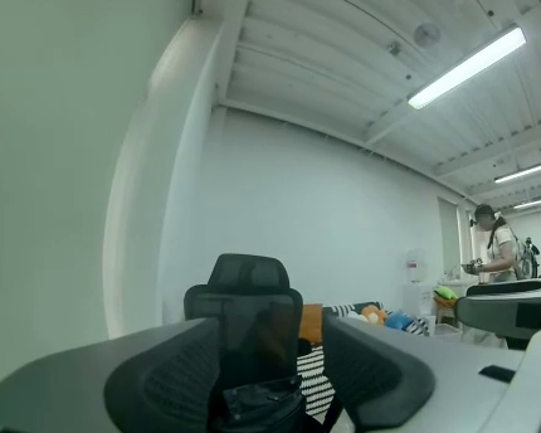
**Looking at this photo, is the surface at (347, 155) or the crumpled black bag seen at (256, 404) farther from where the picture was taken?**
surface at (347, 155)

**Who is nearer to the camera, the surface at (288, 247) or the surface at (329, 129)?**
surface at (288, 247)

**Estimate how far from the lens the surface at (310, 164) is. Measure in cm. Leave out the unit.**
226

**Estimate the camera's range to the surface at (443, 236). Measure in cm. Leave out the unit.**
301

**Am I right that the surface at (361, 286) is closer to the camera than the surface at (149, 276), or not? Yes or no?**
No.

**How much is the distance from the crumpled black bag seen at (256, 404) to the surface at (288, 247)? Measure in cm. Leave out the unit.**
150

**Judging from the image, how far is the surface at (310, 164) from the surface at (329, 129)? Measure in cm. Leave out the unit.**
55

